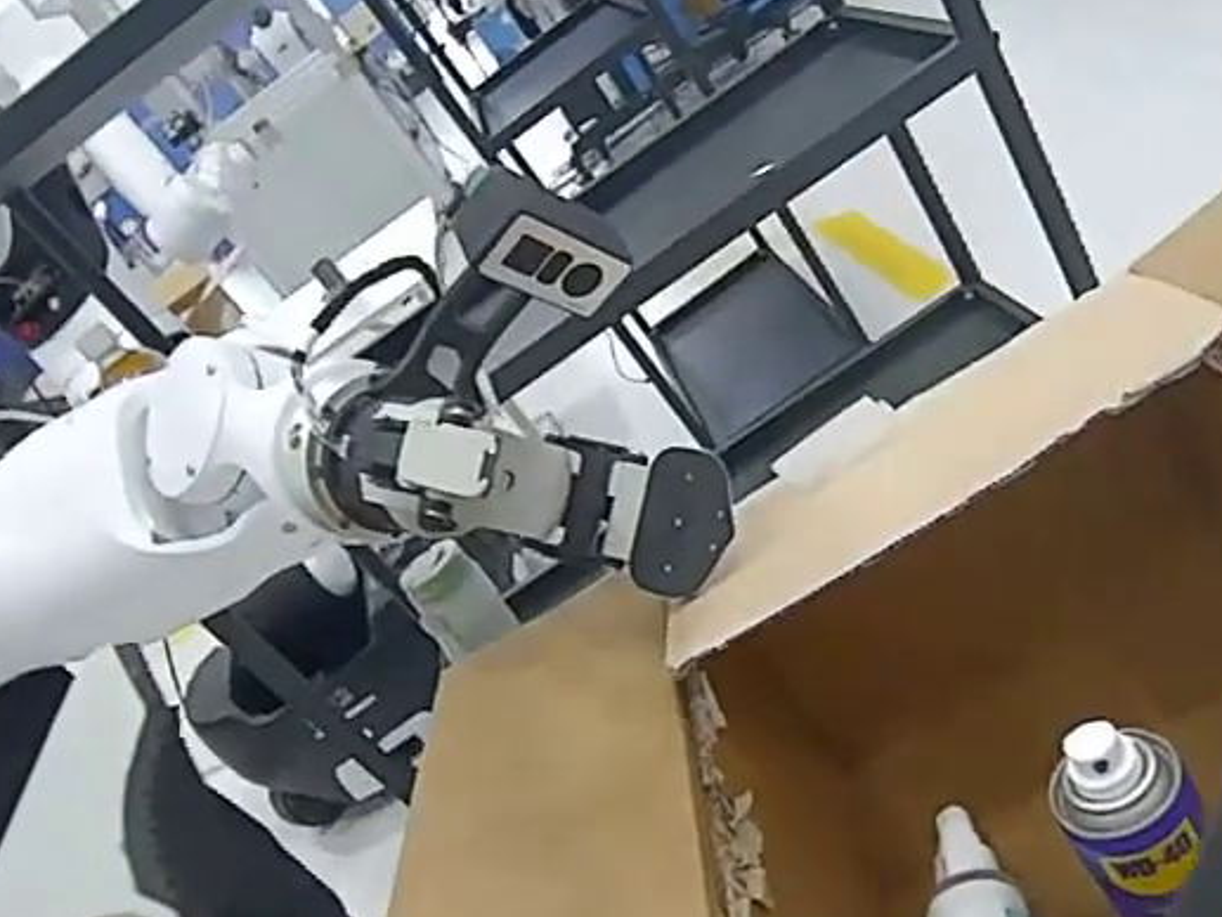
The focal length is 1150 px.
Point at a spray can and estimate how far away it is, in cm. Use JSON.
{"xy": [1123, 792], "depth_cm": 35.0}
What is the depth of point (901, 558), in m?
0.513
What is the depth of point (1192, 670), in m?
0.485
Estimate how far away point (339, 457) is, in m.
0.445
